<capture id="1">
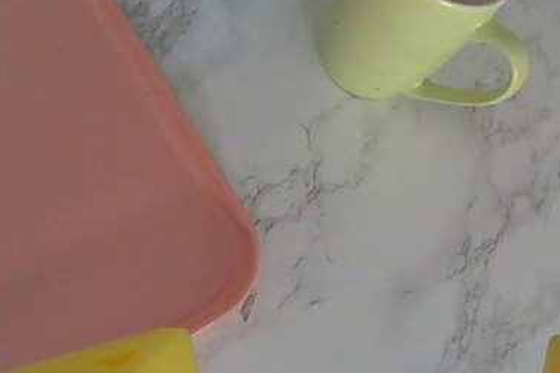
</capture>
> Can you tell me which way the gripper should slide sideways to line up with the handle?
right
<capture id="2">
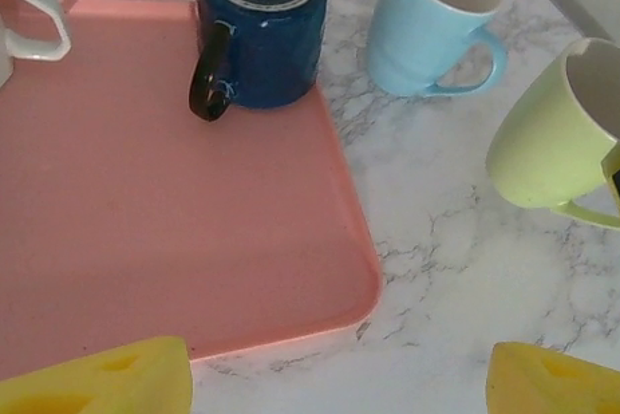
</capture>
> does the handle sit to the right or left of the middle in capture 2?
left
